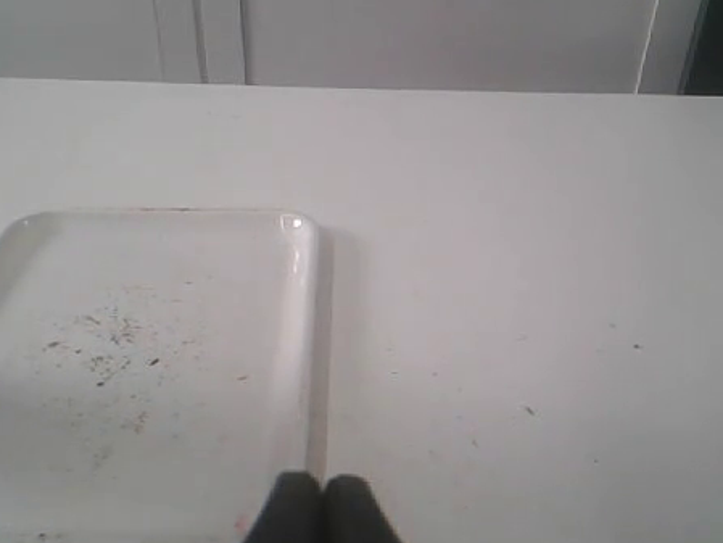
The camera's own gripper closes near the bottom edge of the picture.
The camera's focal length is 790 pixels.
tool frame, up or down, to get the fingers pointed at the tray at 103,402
down
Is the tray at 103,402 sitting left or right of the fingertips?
left
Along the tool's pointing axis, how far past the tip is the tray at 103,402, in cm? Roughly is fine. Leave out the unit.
24
